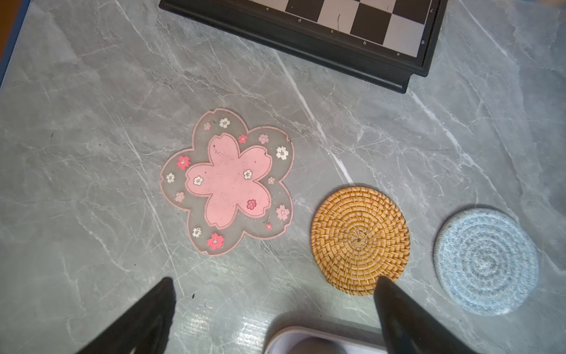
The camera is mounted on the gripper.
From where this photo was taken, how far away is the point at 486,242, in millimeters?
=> 238 millimeters
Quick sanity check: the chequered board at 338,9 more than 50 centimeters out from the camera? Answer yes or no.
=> no
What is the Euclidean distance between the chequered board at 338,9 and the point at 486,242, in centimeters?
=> 28.7 centimeters
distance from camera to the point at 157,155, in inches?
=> 9.2 inches
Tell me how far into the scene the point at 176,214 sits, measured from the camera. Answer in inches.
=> 9.0 inches
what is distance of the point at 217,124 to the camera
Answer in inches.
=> 9.4 inches
